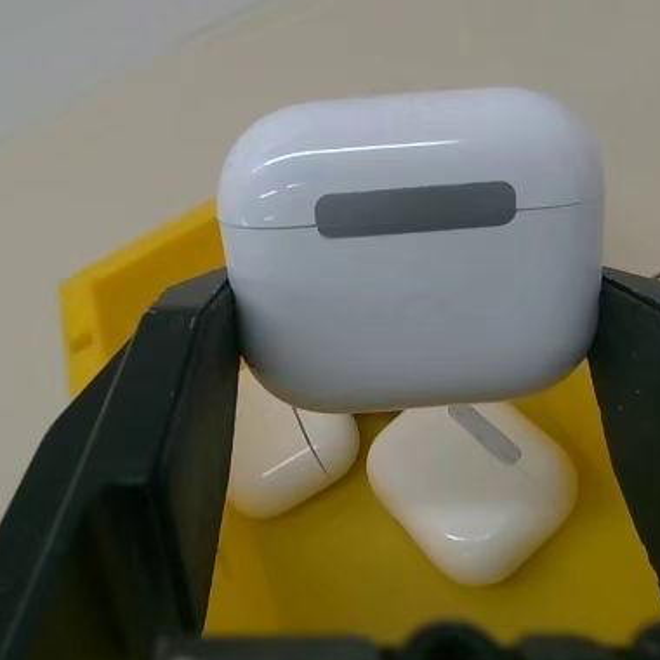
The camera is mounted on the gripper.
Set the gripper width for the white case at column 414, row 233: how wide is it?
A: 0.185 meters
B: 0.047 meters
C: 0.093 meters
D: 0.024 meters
B
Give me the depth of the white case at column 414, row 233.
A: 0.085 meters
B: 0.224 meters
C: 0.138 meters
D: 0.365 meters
A
